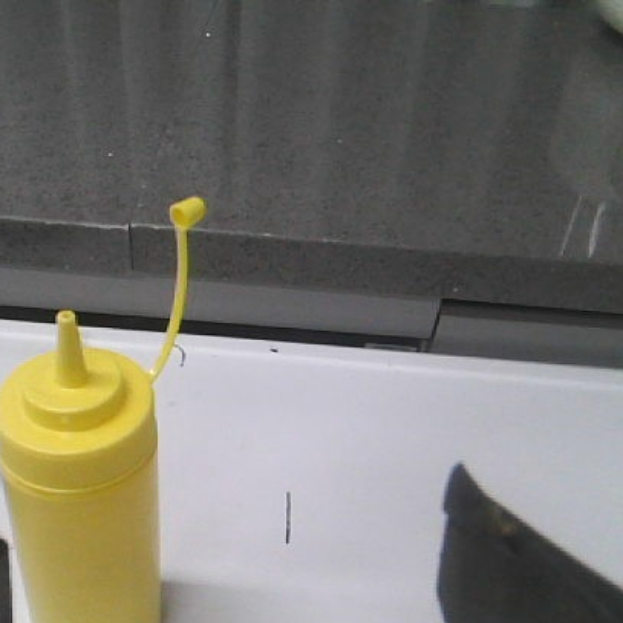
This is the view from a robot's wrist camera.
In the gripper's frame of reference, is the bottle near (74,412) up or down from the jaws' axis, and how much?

The gripper should go 4.3 centimeters down.

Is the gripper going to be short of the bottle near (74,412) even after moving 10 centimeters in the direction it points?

yep

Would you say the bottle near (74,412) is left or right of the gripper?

Left, I think.

